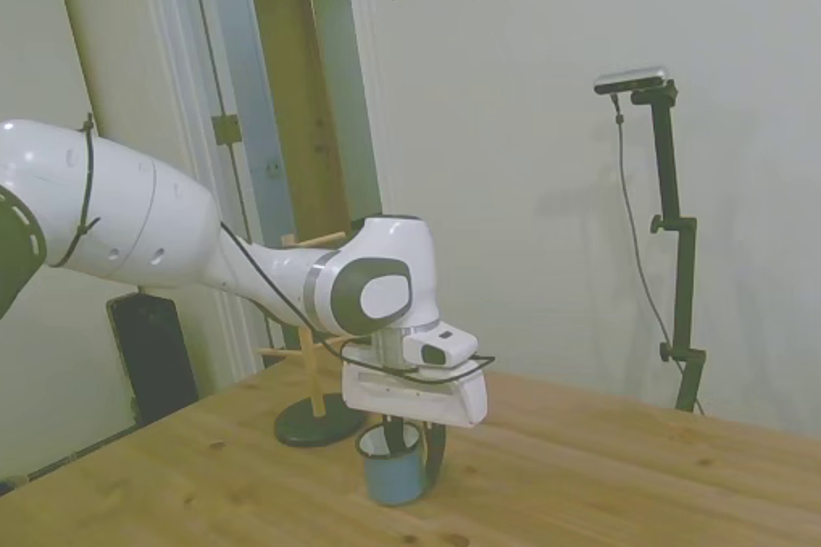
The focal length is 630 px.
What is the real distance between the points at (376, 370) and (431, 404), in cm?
8.6
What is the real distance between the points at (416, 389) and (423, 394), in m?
0.01
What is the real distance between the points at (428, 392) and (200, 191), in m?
0.37
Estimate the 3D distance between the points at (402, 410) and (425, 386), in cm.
4.9
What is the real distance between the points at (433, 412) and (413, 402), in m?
0.03
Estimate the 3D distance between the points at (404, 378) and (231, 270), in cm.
24.9
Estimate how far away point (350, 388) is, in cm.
83.2
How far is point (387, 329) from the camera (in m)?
0.75
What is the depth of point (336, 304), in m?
0.66
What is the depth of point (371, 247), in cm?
70.3
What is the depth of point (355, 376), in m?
0.82
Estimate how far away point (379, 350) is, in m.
0.76
